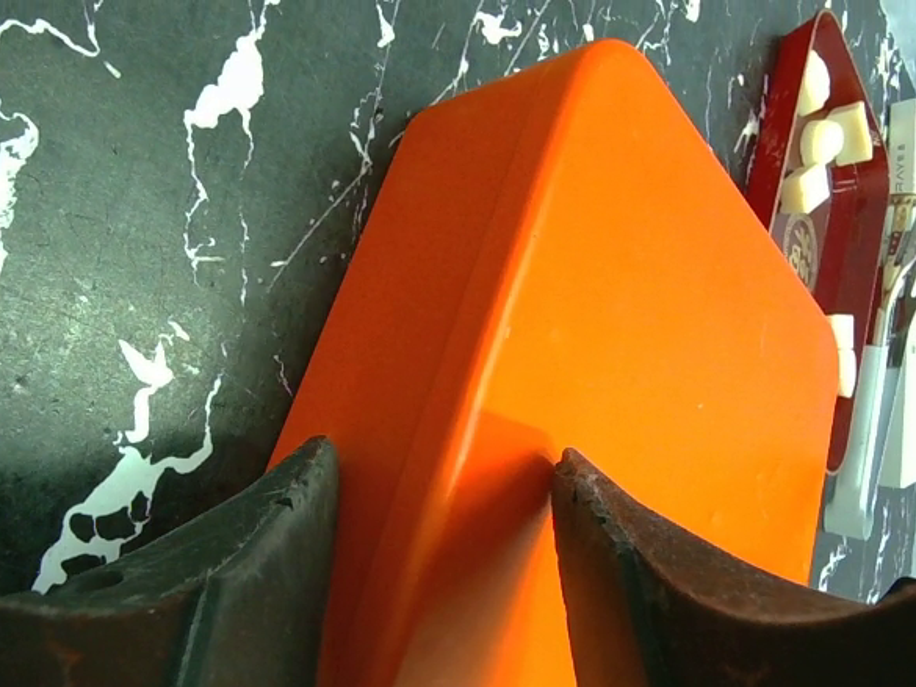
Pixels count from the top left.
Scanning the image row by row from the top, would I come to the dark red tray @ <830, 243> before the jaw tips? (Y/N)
Y.

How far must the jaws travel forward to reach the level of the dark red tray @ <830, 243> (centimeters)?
Roughly 27.5 centimeters.

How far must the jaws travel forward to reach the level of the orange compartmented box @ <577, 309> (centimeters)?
Roughly 2.4 centimeters.

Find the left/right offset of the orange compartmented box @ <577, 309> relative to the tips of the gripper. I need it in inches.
Right: 1.1 inches.

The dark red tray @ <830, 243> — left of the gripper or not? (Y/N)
N.

